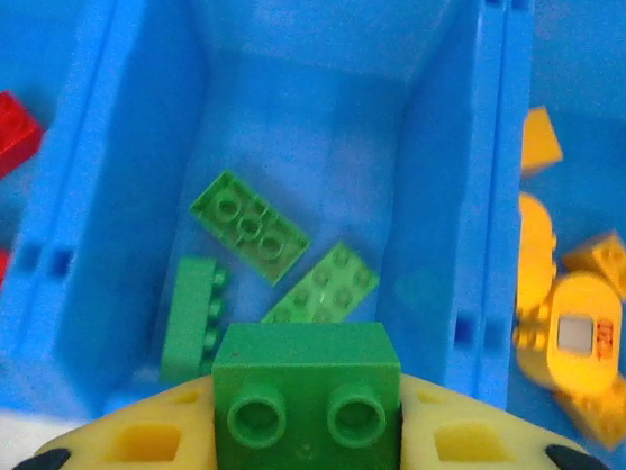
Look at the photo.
Between the tray at pixel (x=314, y=88) and the green brick at pixel (x=307, y=396), the greater distance from the camera belongs to the tray.
The spot at (x=472, y=350) and the tray at pixel (x=314, y=88) sit about 19.2 cm from each other.
The spot at (x=574, y=7) sits 20.4 cm from the camera.
The estimated distance from the green brick at pixel (x=307, y=396) to the spot at (x=574, y=7) is 22.1 cm.
The z-distance from the camera to the spot at (x=223, y=143) is 27.2 cm.
Along the camera's viewing axis, the spot at (x=472, y=350) is 15.3 cm out.
The estimated depth of the spot at (x=529, y=445) from the camera is 6.6 cm.
